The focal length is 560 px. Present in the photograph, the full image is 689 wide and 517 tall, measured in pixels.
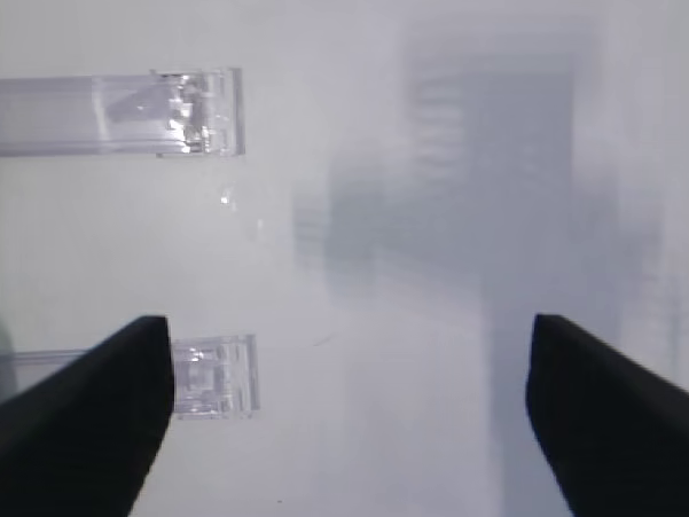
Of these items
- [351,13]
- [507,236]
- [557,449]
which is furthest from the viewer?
[507,236]

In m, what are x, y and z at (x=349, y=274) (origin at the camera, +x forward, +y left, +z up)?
(0.264, -0.002, -0.008)

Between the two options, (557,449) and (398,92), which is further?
(398,92)

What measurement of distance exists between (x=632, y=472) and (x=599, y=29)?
21.4 cm

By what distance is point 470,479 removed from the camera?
0.943 ft

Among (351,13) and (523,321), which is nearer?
(351,13)

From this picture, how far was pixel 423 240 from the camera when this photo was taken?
0.854 ft

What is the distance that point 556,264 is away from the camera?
10.35 inches

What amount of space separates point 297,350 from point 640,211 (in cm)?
17.2

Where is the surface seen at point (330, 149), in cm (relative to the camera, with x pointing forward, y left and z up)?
(25.1, 0.6, 4.9)

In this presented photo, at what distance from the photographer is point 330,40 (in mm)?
240

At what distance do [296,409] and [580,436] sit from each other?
195mm

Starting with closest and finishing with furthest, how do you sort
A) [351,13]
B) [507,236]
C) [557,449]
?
[557,449]
[351,13]
[507,236]

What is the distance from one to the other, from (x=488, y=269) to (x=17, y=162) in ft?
0.717

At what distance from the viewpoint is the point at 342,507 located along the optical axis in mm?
290

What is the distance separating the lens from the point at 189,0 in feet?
0.774

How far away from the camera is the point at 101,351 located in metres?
0.101

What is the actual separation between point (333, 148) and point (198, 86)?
64mm

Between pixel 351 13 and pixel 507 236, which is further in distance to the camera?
pixel 507 236

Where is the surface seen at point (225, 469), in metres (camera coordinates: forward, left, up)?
(0.284, 0.059, -0.104)

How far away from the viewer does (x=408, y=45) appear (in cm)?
24.0

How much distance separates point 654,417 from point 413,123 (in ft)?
0.619

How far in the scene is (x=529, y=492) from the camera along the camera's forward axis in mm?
289
